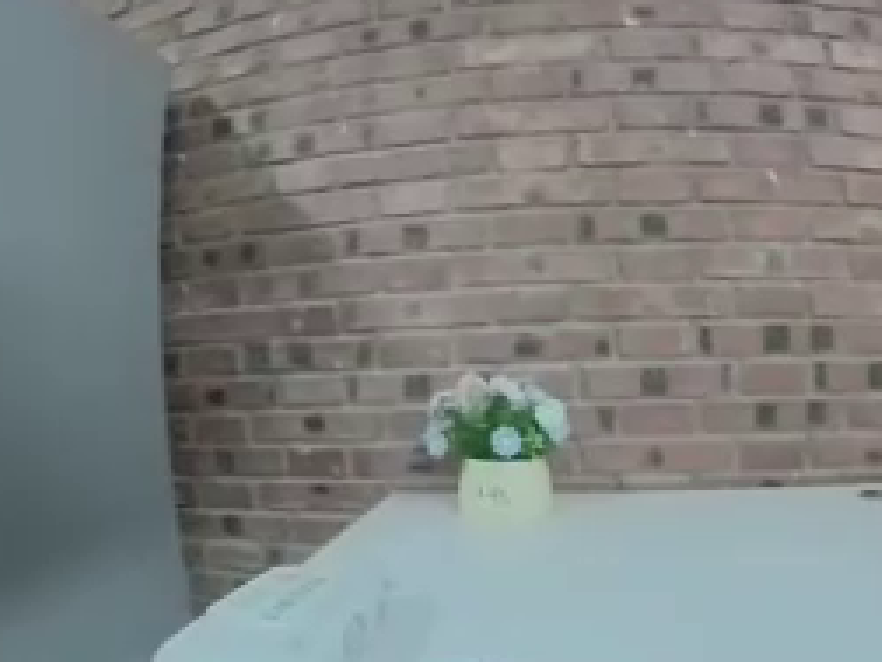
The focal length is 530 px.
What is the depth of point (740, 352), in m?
0.751
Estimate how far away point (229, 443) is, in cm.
84.6
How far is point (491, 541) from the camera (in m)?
0.594
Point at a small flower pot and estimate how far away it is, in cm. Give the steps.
Pixel: (495, 488)
Endpoints: (460, 492), (551, 492)
Span in the image = 551 - 460 = 91 px
Actual span: about 11.7 cm
Depth = focal length * actual span / span in the image = 530 * 11.7 / 91 = 68.1 cm
